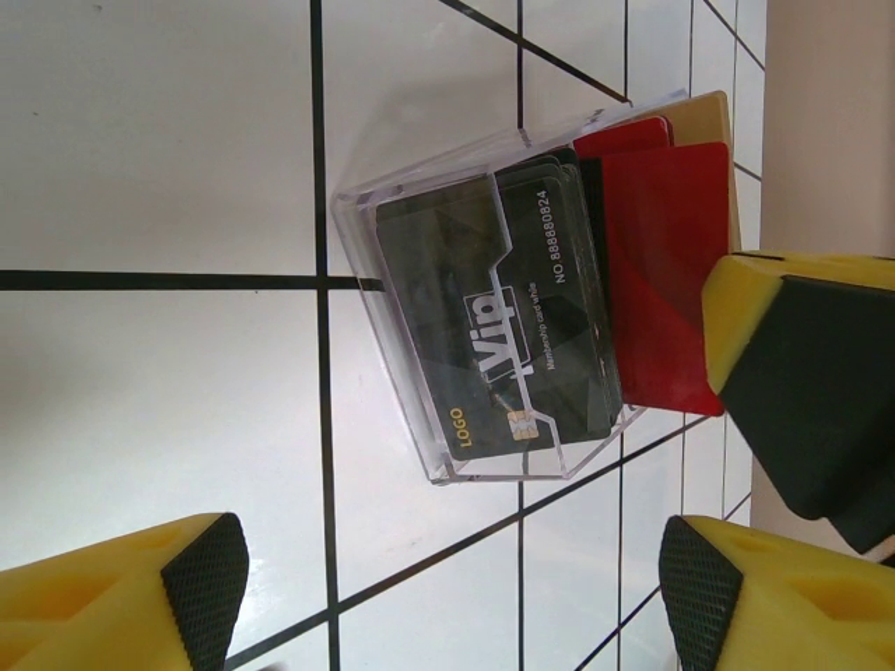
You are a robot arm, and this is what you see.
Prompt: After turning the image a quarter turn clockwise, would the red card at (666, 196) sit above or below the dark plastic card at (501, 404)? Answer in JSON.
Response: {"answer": "below"}

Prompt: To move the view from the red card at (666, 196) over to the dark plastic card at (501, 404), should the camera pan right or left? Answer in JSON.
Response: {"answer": "left"}

